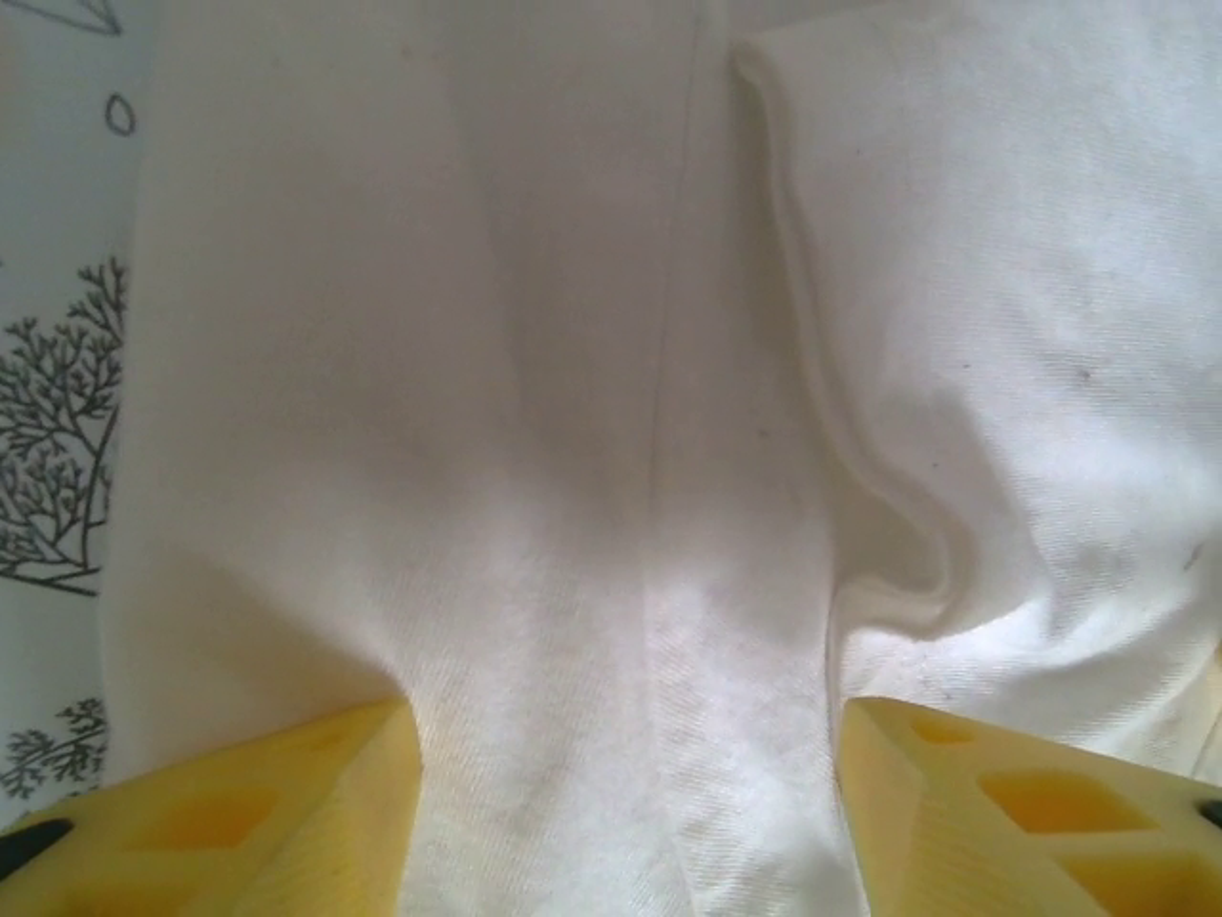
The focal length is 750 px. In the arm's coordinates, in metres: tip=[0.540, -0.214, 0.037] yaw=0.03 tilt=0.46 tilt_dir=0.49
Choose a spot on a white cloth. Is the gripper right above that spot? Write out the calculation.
White cloth: at (482, 419)
Spot straight below the gripper: (594, 683)
Error right in the picture ≈ -0.014 m
Error up in the picture ≈ 0.039 m
Picture right, in the arm's axes = (cos(yaw), sin(yaw)) = (cos(0.03), sin(0.03)) = (1.000, 0.030)
Picture up, in the arm's axes = (-sin(yaw), cos(yaw)) = (-0.030, 1.000)
Move = error right · picture right + error up · picture up = -0.014 · (1.000, 0.030) + 0.039 · (-0.030, 1.000) = (-0.015, 0.039) m
New position = tip + move = (0.540, -0.214) + (-0.015, 0.039) = (0.525, -0.175) m
Distance to move = √((-0.015)² + 0.039²) = 0.042 m
Lined up (within 0.02 m)? 0.042 ≥ 0.02, so no
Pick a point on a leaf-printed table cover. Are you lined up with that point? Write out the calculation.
Leaf-printed table cover: at (73, 56)
Spot straight below the gripper: (594, 683)
Error right in the picture ≈ -0.049 m
Error up in the picture ≈ 0.076 m
Picture right, in the arm's axes = (cos(yaw), sin(yaw)) = (cos(0.03), sin(0.03)) = (1.000, 0.030)
Picture up, in the arm's axes = (-sin(yaw), cos(yaw)) = (-0.030, 1.000)
Move = error right · picture right + error up · picture up = -0.049 · (1.000, 0.030) + 0.076 · (-0.030, 1.000) = (-0.051, 0.075) m
New position = tip + move = (0.540, -0.214) + (-0.051, 0.075) = (0.489, -0.139) m
Distance to move = √((-0.051)² + 0.075²) = 0.091 m
Lined up (within 0.02 m)? 0.091 ≥ 0.02, so no
